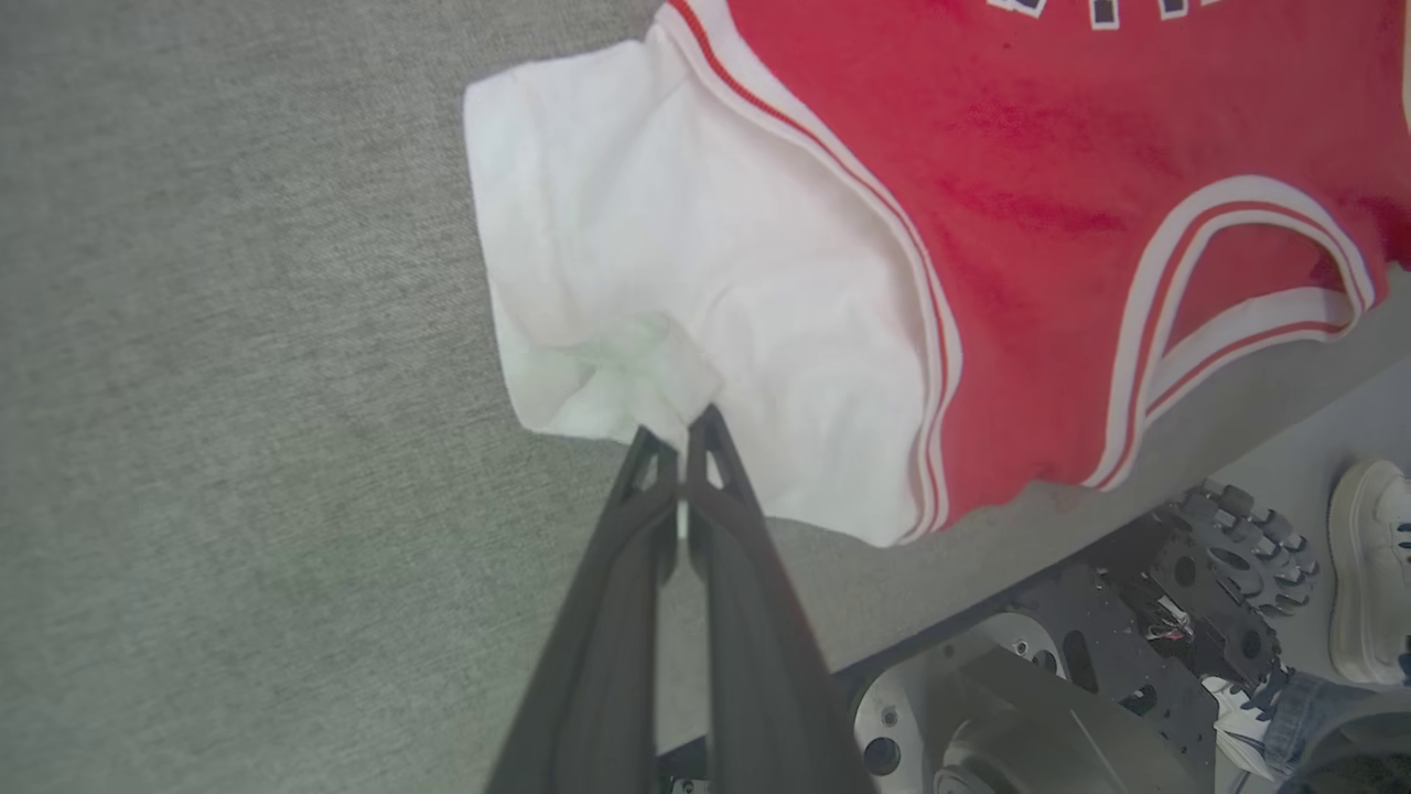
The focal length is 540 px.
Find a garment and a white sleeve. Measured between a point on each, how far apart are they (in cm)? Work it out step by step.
Garment: pixel (918, 224), depth ≈ 14.1 cm
White sleeve: pixel (698, 266), depth ≈ 13.1 cm
Difference in the image plane ≈ 5.9 cm
Depth difference = 14.1 − 13.1 = 1.0 cm
Straight-line distance = √(difference in the image plane² + depth difference²) = √(5.9² + 1.0²) = 6.0 cm
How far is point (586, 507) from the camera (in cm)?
13.7
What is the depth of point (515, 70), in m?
0.13
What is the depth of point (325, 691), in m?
0.13
